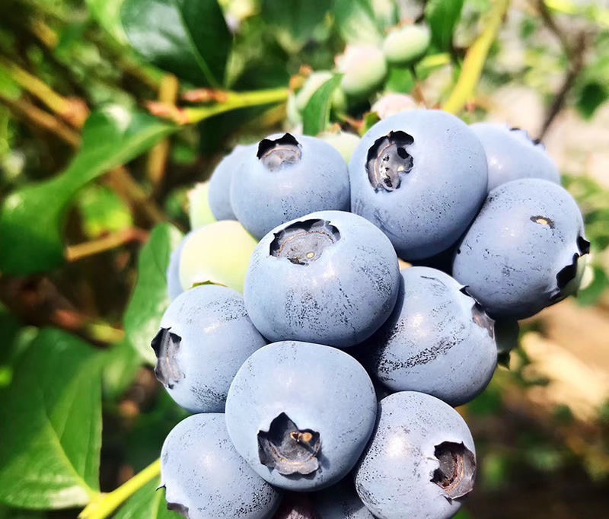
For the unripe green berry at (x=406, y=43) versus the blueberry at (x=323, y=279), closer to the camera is the blueberry.
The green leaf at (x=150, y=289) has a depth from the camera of 11.6 cm.
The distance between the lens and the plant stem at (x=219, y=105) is 12.8 cm.
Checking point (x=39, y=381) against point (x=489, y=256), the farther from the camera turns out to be point (x=39, y=381).
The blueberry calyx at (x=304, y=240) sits 8.3 cm from the camera.
